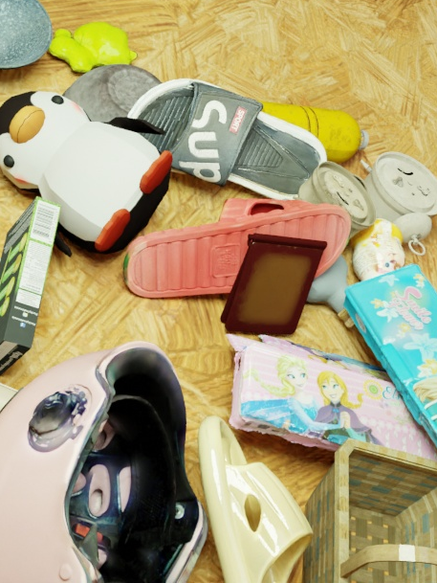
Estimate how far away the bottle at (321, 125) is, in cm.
110.3
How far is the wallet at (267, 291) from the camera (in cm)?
92.8
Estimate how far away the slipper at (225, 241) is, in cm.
93.5
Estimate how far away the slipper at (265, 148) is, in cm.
98.6
